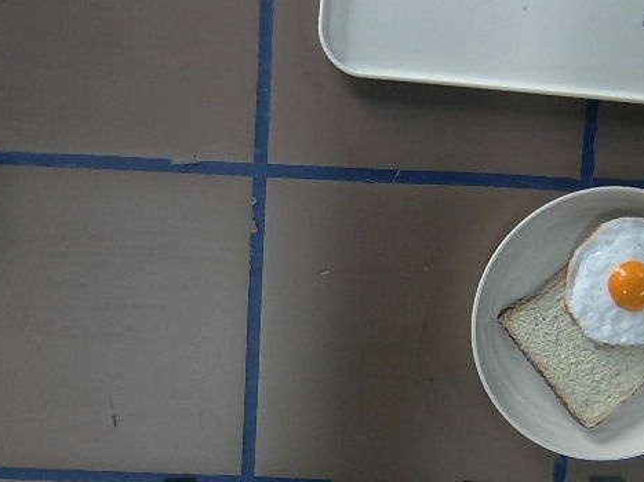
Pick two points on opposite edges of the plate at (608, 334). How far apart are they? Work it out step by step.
Actual size ≈ 20.1 cm
Edge pixels: (608, 187), (608, 459)
Apparent size = 459 - 187 = 272 px
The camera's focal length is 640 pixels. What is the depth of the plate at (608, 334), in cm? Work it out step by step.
Depth = focal length × actual size / apparent size = 640 × 20.1 / 272 = 47.3 cm
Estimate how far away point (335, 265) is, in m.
0.480
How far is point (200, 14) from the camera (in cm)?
46.0
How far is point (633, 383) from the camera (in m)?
0.472
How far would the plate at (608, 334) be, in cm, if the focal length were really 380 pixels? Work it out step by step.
Depth = focal length × actual size / apparent size = 380 × 20.1 / 272 = 28.1 cm
